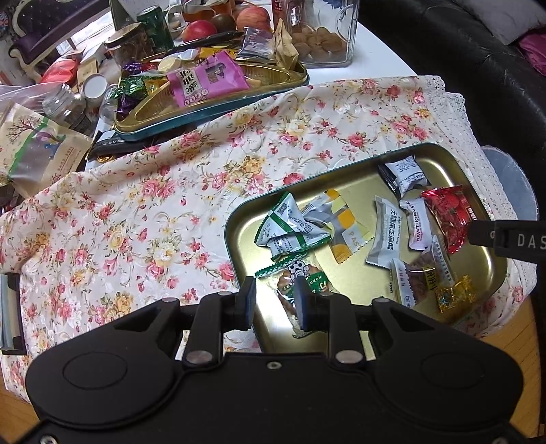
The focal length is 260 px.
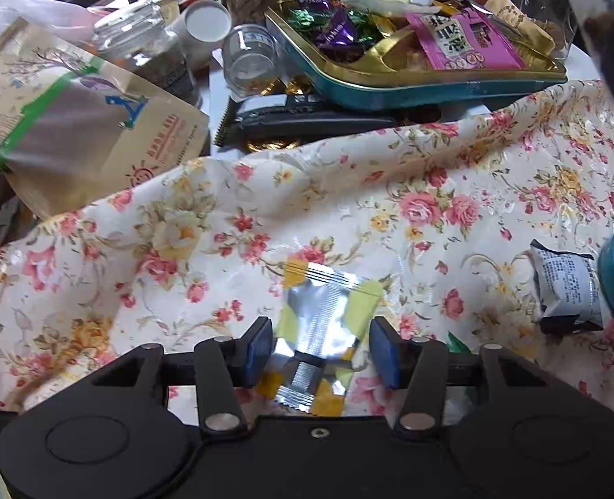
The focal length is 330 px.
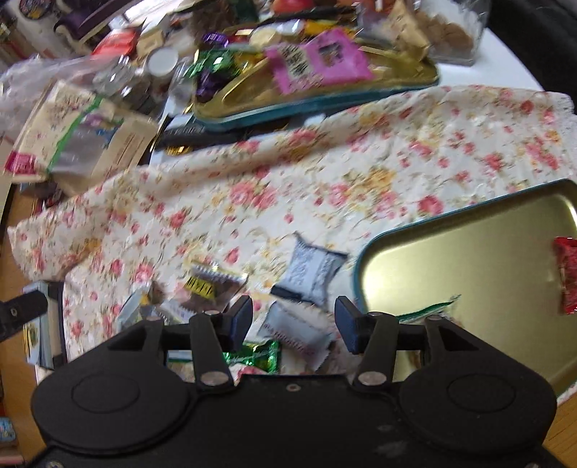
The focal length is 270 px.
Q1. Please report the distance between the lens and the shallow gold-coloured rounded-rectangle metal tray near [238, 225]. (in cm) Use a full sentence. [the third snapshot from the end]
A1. Along the camera's viewing axis, the shallow gold-coloured rounded-rectangle metal tray near [238, 225] is 27.4 centimeters out.

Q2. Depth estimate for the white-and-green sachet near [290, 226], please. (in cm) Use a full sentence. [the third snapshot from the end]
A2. From the lens, the white-and-green sachet near [290, 226] is about 24.3 centimeters away.

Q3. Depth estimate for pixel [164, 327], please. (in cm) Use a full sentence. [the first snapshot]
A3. The camera is separated from pixel [164, 327] by 7.4 centimeters.

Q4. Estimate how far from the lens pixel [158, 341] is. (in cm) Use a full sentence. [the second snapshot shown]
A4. The distance from the camera to pixel [158, 341] comes out to 17.5 centimeters.

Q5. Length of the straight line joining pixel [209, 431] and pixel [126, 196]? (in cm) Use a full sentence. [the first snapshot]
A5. The distance of pixel [209, 431] from pixel [126, 196] is about 34.8 centimeters.

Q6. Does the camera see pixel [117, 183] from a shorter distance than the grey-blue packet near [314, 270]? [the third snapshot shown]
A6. no

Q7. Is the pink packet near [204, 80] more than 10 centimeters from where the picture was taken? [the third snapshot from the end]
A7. yes

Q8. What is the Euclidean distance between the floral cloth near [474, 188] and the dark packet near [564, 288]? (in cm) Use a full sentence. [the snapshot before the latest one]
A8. The vector from the floral cloth near [474, 188] to the dark packet near [564, 288] has a length of 9.7 centimeters.

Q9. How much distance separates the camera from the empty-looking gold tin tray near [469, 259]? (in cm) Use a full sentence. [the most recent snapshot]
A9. From the look of it, the empty-looking gold tin tray near [469, 259] is 20.9 centimeters from the camera.

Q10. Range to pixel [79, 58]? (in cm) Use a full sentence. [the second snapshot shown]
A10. The distance from the camera to pixel [79, 58] is 19.4 centimeters.

